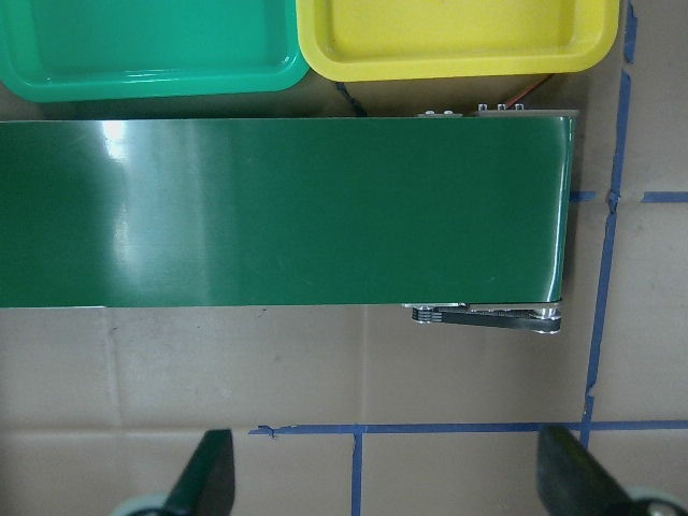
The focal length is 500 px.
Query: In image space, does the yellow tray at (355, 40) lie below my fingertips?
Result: no
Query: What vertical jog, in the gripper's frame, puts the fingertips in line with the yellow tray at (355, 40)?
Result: up: 22.0 cm
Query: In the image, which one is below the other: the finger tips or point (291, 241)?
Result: the finger tips
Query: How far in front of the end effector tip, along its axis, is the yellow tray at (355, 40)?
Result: 28.9 cm
